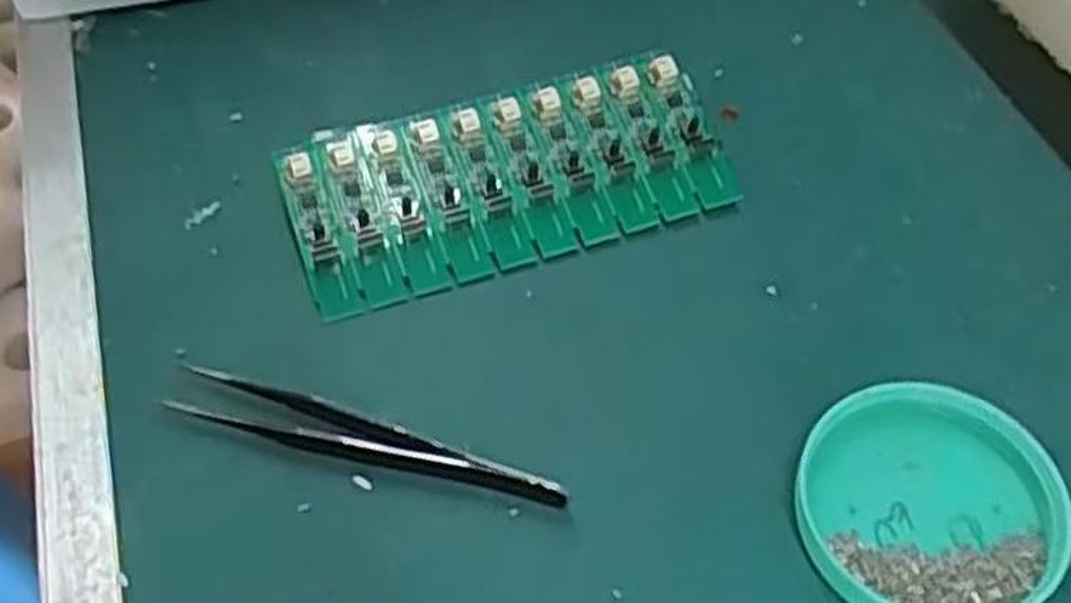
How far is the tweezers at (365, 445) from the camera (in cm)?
29.1
